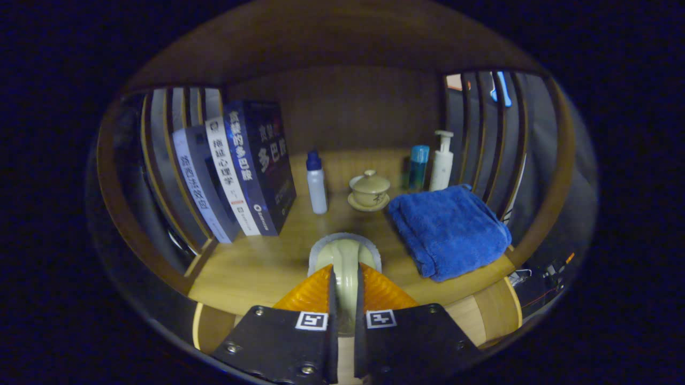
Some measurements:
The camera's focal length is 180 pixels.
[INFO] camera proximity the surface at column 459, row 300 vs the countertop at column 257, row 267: the surface at column 459, row 300
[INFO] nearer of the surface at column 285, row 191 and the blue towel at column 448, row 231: the blue towel at column 448, row 231
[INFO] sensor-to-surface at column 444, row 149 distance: 322 mm
